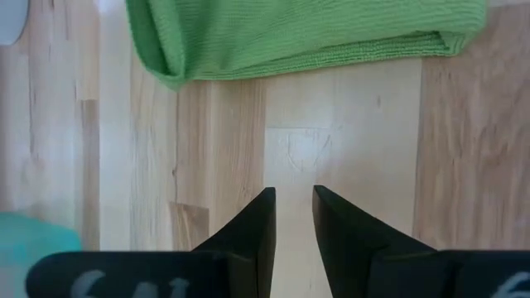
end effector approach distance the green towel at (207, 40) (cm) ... 9.0
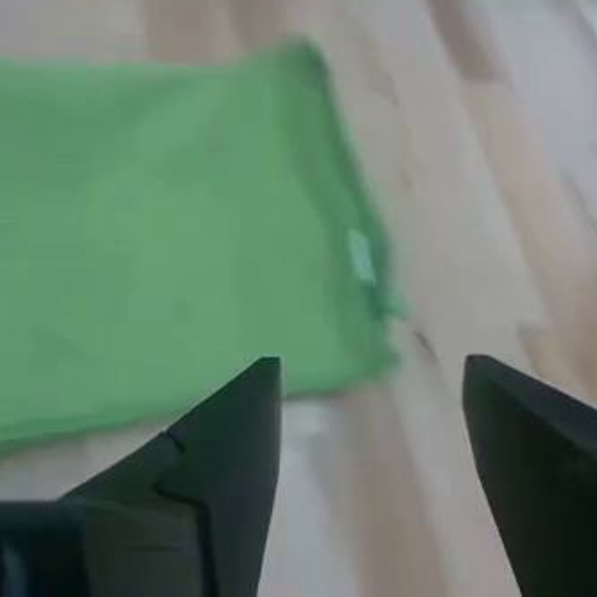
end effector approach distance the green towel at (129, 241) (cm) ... 13.6
